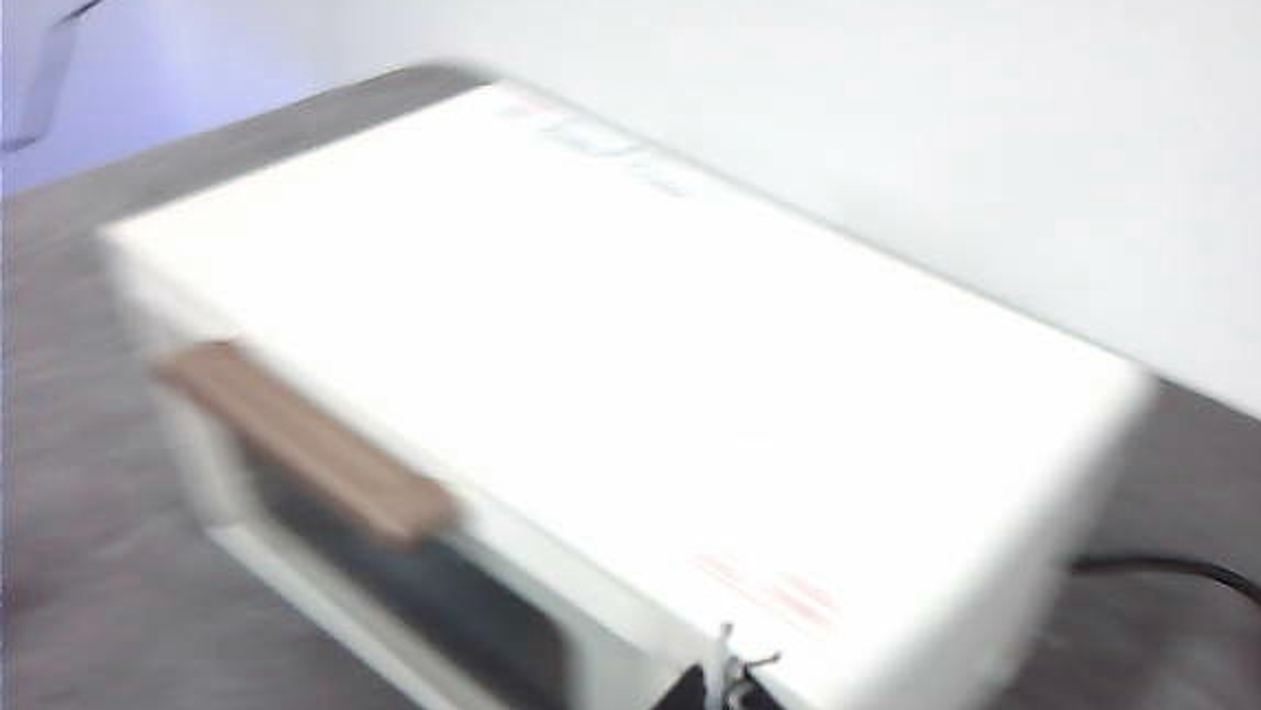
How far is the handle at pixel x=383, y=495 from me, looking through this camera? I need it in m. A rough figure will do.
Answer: About 0.32 meters.
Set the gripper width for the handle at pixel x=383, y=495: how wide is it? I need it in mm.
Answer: About 24 millimeters.
